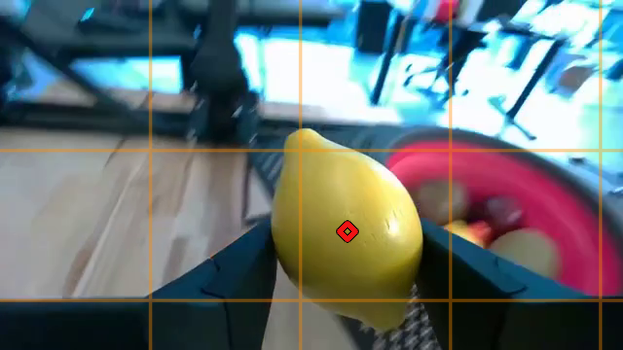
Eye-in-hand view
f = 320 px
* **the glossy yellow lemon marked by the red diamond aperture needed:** 4.5 cm
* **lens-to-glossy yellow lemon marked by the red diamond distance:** 8.1 cm
